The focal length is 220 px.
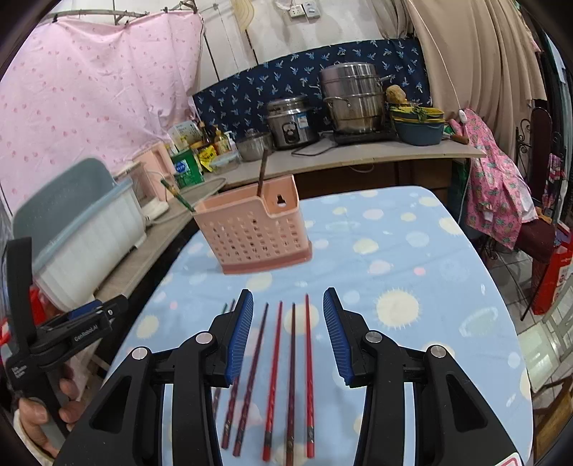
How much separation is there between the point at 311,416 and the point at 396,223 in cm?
37.9

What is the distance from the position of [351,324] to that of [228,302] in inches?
12.68

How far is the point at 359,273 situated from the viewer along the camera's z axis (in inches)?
13.51

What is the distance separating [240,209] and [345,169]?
23.89 inches

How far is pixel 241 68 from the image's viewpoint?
3.538 feet

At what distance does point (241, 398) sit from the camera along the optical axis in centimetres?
22.3

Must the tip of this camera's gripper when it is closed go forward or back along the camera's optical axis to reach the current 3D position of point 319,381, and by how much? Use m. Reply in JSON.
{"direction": "forward", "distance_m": 0.094}

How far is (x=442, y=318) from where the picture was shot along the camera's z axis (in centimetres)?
22.9

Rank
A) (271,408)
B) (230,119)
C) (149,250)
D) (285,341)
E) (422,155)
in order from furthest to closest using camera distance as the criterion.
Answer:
(230,119)
(422,155)
(149,250)
(285,341)
(271,408)

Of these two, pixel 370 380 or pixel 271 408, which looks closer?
pixel 370 380

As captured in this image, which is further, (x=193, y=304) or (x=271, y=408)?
(x=193, y=304)

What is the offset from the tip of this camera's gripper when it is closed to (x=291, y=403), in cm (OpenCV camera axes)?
(0.3, 15.0, 7.7)

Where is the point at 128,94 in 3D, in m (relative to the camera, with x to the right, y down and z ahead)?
(-0.754, -0.694, 0.670)

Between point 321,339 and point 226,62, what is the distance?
1575 mm

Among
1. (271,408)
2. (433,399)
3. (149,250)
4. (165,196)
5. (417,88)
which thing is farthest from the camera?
(417,88)

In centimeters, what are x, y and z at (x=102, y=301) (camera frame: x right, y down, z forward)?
(-42.6, 13.9, 36.4)

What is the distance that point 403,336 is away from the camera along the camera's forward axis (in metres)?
0.235

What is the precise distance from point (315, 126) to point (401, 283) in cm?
95.9

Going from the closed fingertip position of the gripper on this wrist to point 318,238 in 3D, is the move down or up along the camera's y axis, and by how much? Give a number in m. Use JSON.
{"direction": "up", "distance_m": 0.042}

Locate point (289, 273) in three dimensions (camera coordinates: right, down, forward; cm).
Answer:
(0.3, 5.7, 38.9)

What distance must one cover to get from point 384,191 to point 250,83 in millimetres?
1065

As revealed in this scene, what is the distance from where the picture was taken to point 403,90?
869mm

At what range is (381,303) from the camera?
0.938ft

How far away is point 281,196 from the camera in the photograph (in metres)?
0.398

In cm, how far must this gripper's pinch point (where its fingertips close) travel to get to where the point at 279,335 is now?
18.9

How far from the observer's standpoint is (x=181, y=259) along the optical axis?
53.7 cm
